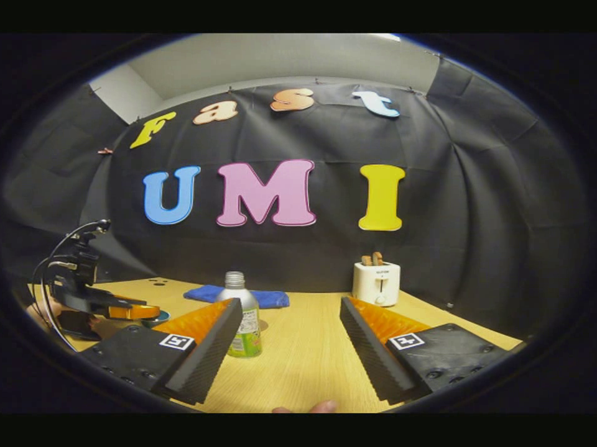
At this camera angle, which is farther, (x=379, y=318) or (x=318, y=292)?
(x=318, y=292)

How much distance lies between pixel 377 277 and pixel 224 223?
562 mm

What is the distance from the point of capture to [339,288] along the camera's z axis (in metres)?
0.639

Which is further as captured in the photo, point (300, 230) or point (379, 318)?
point (300, 230)

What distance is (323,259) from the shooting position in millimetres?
648

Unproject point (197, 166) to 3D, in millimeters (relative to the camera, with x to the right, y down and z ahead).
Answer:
(-434, -293, 696)

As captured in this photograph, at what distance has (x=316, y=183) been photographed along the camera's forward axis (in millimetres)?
657

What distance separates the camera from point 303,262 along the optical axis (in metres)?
0.652

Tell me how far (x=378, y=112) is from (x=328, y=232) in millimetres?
692

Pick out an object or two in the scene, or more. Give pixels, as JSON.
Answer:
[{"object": "silver-and-green metal water bottle", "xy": [247, 324]}]

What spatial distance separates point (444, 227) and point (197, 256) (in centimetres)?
104.7

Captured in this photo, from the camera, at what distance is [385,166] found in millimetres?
640

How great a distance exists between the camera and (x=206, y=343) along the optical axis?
6.4 centimetres

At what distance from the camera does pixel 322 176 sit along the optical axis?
65.7cm

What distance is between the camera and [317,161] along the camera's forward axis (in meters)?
0.661

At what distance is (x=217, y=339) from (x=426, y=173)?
0.865m

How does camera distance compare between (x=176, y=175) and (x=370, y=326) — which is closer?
(x=370, y=326)

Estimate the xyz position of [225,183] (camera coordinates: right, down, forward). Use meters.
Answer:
(-0.278, -0.180, 0.672)
